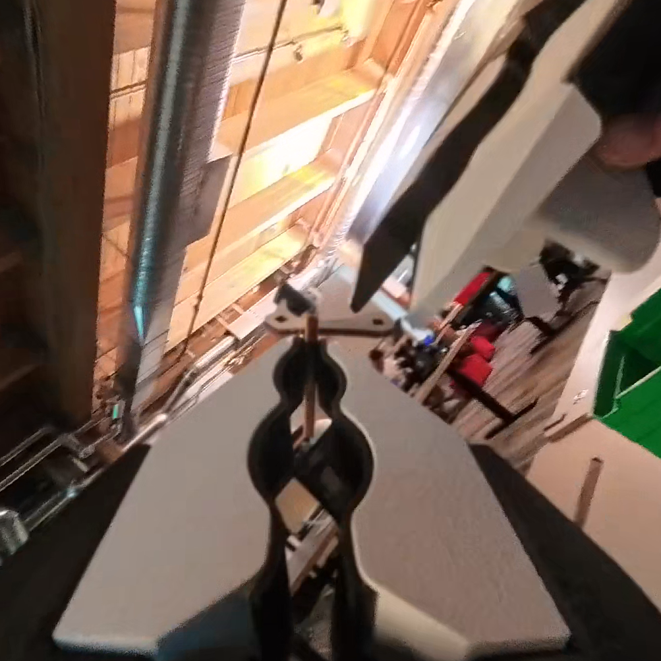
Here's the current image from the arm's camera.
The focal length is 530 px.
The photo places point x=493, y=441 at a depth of three hundred ninety-three centimetres.
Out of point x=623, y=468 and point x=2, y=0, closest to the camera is point x=623, y=468.
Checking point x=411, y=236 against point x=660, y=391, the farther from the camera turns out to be point x=660, y=391.
